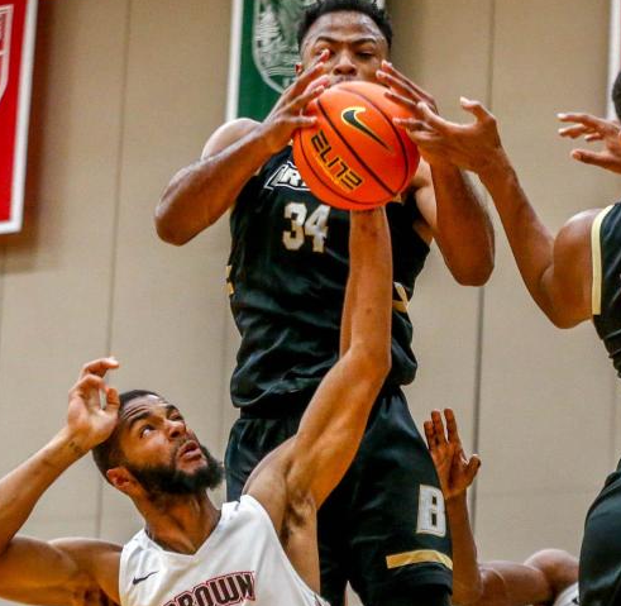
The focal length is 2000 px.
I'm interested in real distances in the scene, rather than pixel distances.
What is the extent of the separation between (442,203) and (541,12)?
12702mm

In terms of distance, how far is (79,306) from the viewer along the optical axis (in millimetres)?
20507

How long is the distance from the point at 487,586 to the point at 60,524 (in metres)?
13.4

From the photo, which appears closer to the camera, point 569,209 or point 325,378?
point 325,378

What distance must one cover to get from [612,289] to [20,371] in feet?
52.3

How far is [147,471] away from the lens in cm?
584

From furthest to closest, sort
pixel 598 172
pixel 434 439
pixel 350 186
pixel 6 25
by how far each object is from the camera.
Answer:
pixel 6 25, pixel 598 172, pixel 434 439, pixel 350 186

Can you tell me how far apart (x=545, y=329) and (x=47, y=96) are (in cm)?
620

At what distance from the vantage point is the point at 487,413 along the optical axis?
18.1m

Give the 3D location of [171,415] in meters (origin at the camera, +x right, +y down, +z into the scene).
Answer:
(-0.42, 0.34, 6.05)

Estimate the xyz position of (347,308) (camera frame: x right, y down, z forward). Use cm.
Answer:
(11, 1, 589)

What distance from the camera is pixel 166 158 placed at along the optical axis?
796 inches

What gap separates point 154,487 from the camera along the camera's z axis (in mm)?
5829

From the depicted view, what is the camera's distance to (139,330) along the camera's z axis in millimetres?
19953

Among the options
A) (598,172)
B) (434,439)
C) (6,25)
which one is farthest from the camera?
(6,25)

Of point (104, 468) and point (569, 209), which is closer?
point (104, 468)

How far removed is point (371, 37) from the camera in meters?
6.48

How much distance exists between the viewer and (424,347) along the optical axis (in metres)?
18.6

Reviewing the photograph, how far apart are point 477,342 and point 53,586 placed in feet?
41.2

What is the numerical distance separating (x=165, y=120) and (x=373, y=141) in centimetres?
1482

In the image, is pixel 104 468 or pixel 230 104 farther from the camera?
pixel 230 104

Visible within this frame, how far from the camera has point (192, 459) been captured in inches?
230

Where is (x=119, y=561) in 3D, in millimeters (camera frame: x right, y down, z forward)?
(-565, 763, 5914)
